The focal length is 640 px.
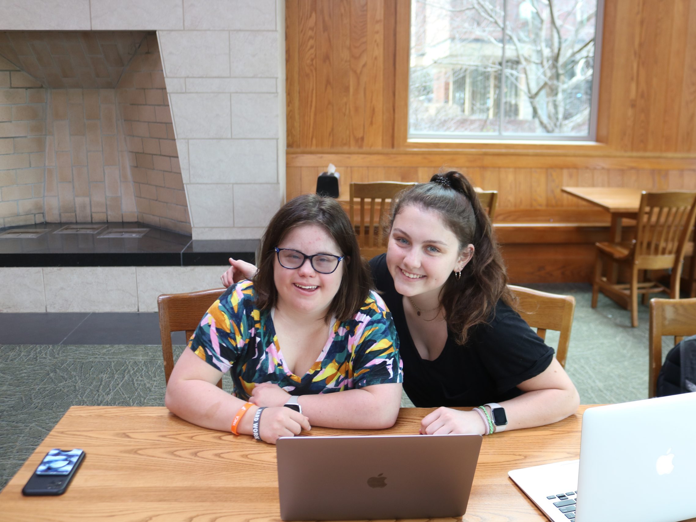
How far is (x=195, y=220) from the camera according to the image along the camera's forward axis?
13.5 ft

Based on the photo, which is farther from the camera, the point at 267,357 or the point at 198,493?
the point at 267,357

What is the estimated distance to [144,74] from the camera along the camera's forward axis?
415cm

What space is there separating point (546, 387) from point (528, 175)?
386 centimetres

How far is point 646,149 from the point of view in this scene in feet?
16.7

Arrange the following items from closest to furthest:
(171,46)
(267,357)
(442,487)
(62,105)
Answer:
(442,487) → (267,357) → (171,46) → (62,105)

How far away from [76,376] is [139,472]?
2.14 m

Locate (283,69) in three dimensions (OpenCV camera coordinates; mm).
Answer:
(-461, -1375, 4628)

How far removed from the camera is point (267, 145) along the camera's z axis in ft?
13.1

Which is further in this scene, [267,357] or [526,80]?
[526,80]

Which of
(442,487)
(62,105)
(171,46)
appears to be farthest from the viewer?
(62,105)

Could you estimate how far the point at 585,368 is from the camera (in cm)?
332

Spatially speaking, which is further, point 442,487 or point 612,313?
point 612,313

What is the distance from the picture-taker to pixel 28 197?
179 inches

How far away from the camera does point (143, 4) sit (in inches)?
146

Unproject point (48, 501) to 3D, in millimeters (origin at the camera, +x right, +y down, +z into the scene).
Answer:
(-500, 401, 1086)

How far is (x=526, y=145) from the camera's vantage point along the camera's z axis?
5.04 m

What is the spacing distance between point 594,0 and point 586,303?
2.40 metres

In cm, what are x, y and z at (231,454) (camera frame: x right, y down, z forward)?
(-22, 37, 124)

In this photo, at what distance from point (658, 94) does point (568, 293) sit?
71.0 inches

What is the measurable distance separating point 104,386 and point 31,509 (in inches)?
80.7

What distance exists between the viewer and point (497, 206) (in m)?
5.04

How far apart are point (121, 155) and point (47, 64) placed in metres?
0.73
